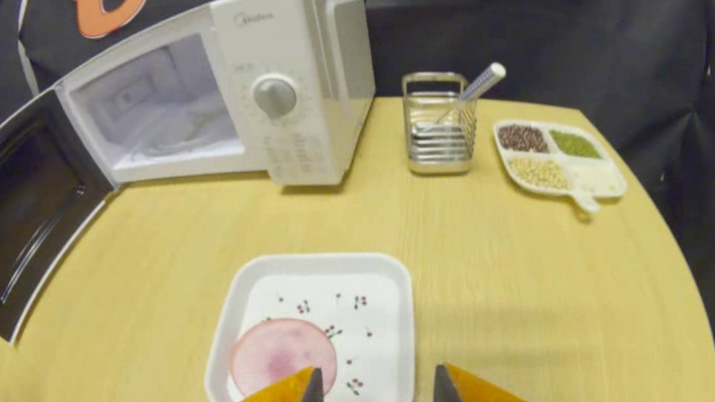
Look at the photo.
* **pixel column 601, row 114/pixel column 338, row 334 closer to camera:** pixel column 338, row 334
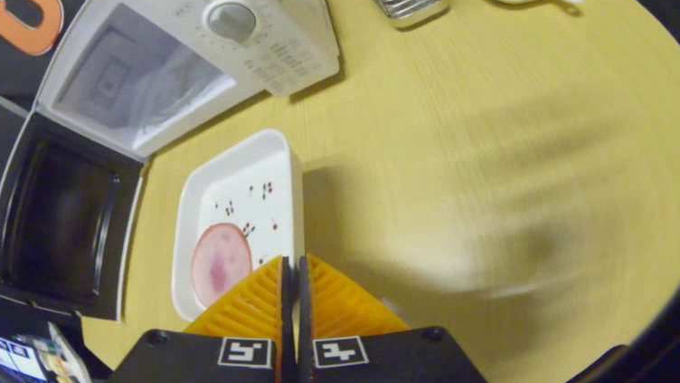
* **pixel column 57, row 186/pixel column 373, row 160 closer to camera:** pixel column 373, row 160
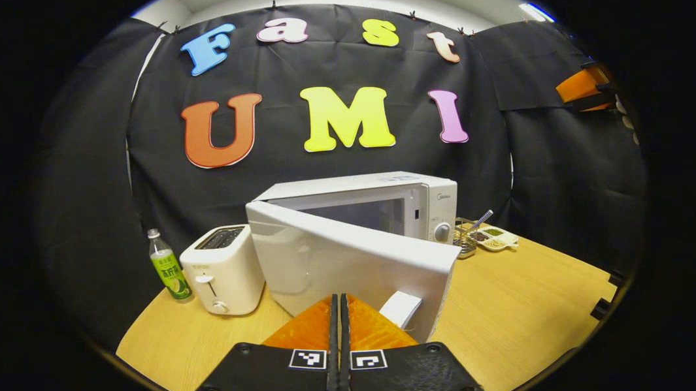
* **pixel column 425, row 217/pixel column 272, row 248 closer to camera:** pixel column 272, row 248
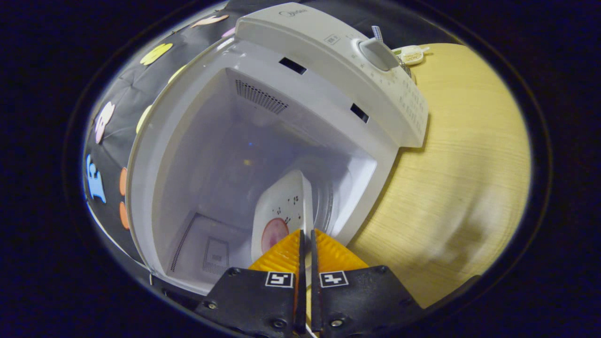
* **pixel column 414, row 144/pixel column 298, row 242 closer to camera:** pixel column 298, row 242
